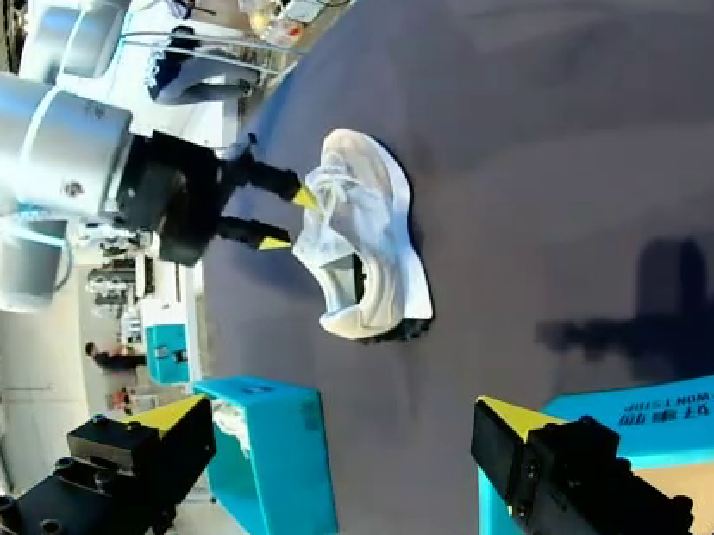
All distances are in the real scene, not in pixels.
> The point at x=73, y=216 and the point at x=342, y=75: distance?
About 48 centimetres.
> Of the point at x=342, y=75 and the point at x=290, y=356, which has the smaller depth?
The point at x=342, y=75 is the nearer one.
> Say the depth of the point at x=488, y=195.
36 centimetres.
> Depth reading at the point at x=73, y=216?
About 23 centimetres.
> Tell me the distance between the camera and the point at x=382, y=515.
I'd estimate 47 centimetres.
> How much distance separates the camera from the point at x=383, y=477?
47 centimetres or so.
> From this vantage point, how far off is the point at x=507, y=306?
The point at x=507, y=306 sits about 34 centimetres away.
